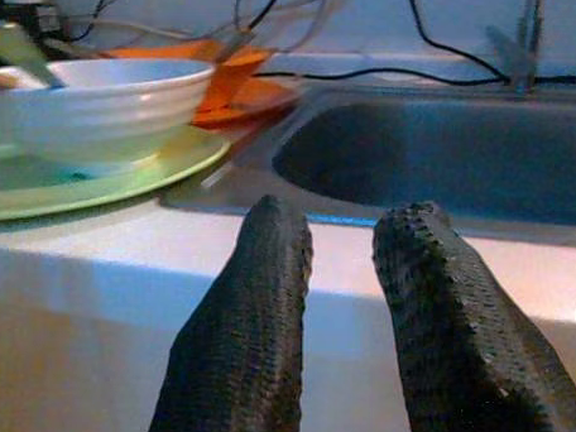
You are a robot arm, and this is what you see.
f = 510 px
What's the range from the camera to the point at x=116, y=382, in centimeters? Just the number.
29.1
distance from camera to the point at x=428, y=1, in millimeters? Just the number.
609
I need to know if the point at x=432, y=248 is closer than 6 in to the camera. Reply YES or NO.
YES
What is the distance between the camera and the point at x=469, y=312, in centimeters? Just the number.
6.5
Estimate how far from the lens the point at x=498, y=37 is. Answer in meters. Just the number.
0.563
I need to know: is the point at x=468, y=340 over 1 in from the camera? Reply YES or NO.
YES
